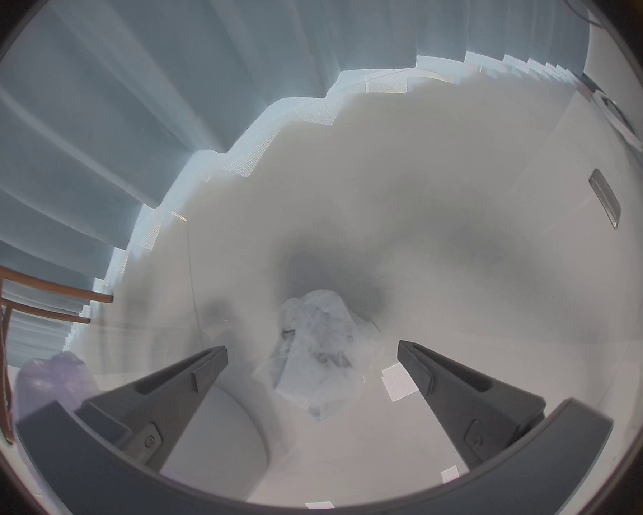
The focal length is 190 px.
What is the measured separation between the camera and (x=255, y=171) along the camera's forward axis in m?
0.307

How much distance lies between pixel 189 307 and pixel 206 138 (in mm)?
298

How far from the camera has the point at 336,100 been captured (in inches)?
12.50

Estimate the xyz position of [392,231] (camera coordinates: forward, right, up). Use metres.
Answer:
(0.210, 0.084, 0.030)

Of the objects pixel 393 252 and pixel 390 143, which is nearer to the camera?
pixel 393 252

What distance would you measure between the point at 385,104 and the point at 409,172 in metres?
0.181

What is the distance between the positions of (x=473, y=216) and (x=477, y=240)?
3.1cm

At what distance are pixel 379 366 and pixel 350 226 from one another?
16.2cm

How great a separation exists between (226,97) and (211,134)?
0.073 meters

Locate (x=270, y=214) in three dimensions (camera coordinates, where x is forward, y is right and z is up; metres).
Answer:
(0.266, -0.076, 0.064)

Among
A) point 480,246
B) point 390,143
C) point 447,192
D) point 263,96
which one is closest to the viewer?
point 480,246

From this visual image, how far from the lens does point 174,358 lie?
0.778 feet

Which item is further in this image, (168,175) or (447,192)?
(168,175)

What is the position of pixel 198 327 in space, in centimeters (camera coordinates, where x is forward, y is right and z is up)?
(24.1, -18.9, -10.9)

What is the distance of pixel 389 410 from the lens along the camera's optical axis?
0.503 ft

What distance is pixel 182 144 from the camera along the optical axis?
301 millimetres

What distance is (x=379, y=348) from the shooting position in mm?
177

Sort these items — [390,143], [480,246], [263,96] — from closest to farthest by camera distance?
1. [480,246]
2. [390,143]
3. [263,96]

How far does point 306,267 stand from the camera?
0.739 ft

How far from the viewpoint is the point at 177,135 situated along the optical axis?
0.276m

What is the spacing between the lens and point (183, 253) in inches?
11.73

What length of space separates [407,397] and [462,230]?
19.5cm

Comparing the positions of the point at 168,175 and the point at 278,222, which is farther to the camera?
the point at 168,175
